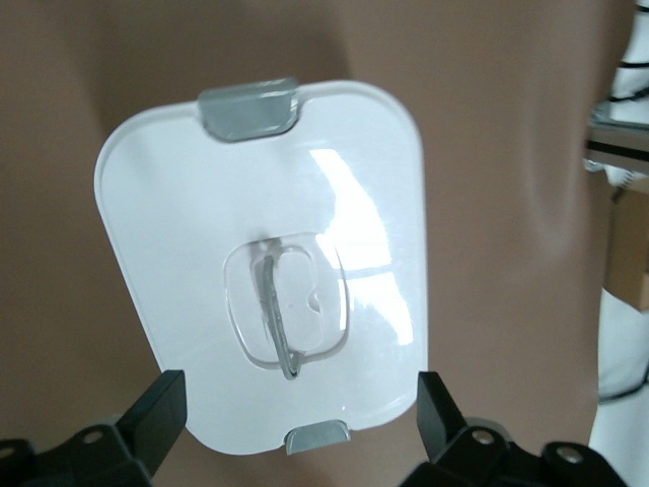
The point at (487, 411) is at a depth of 55.8 cm.
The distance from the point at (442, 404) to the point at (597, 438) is 69.0 cm.
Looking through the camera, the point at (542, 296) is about 51.0 cm away.
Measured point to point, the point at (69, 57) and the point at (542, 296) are 58.9 cm apart.
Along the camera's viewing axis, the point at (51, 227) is 40.2 cm out.
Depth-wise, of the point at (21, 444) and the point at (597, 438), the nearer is the point at (21, 444).
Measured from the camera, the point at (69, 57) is 35.6 cm away.
